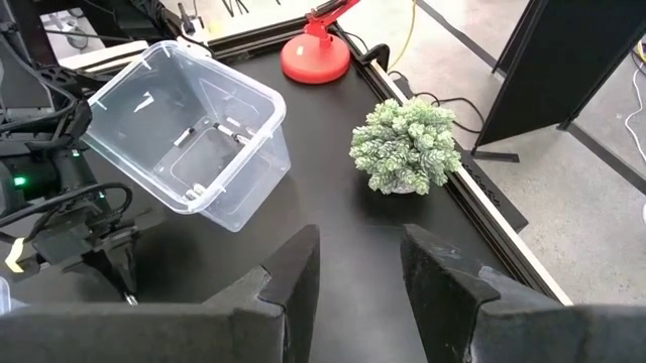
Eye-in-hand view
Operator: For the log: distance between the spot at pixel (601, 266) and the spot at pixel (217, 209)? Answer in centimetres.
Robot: about 155.1 cm
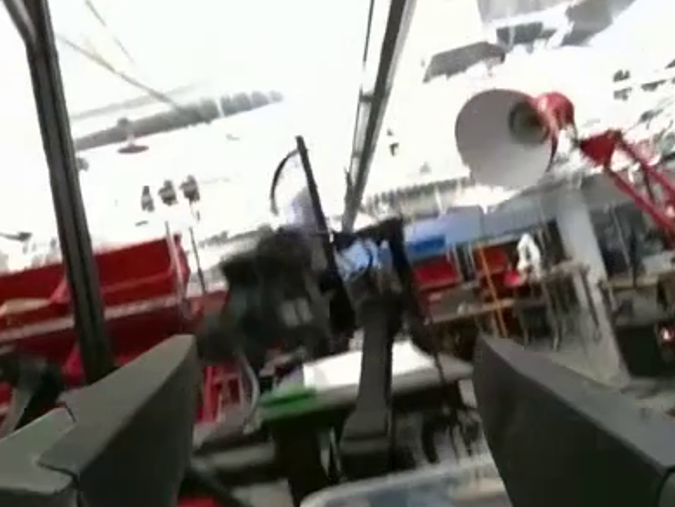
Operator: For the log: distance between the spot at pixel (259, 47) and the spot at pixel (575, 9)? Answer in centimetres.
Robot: about 212.8 cm
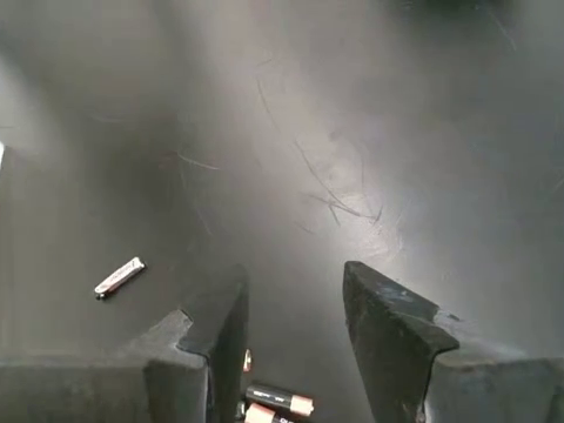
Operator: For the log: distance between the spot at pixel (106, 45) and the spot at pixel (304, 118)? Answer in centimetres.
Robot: about 22.2 cm
